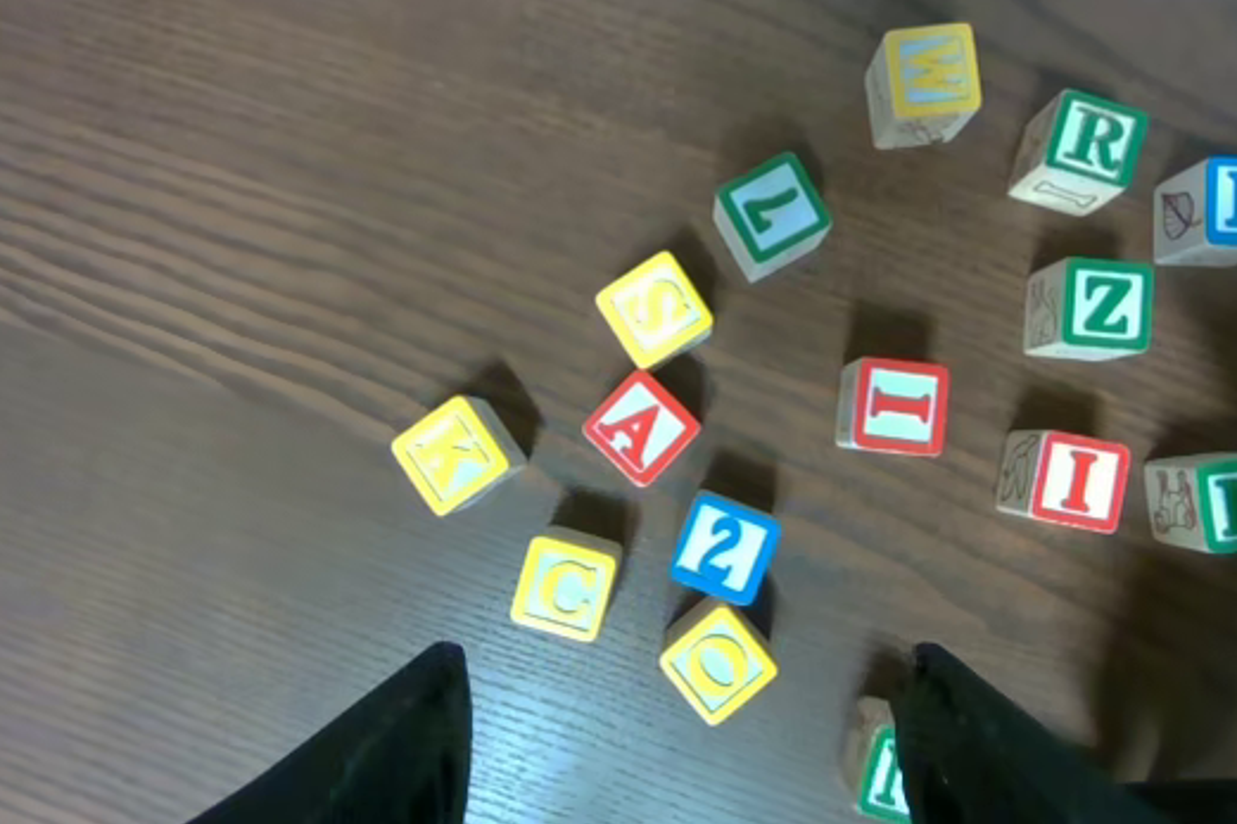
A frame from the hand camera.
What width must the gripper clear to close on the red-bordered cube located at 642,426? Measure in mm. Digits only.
29
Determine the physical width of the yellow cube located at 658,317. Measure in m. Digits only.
0.030
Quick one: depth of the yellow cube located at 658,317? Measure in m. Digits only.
0.258
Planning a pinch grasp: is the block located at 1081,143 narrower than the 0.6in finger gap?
No.
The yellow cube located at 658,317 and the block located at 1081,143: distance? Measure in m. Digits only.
0.154
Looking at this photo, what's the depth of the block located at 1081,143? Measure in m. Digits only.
0.258
